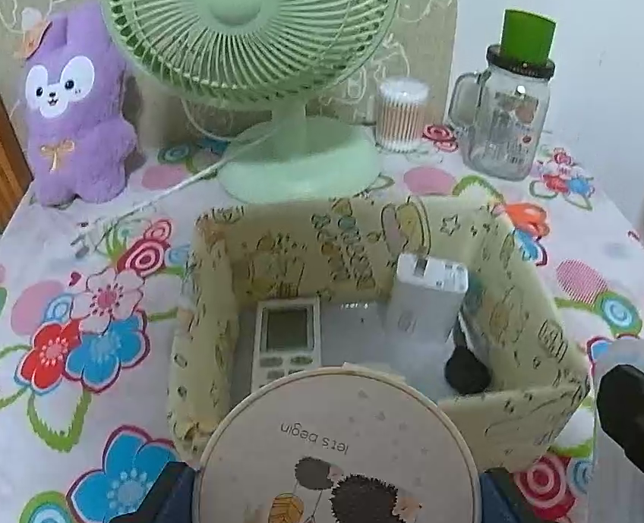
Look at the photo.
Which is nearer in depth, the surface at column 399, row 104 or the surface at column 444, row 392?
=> surface at column 444, row 392
